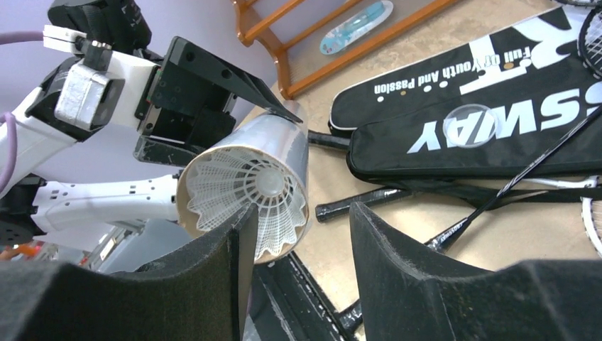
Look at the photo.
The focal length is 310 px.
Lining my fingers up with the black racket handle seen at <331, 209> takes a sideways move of 3.9 cm to the right.
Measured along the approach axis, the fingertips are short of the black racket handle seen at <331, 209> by 17.5 cm.
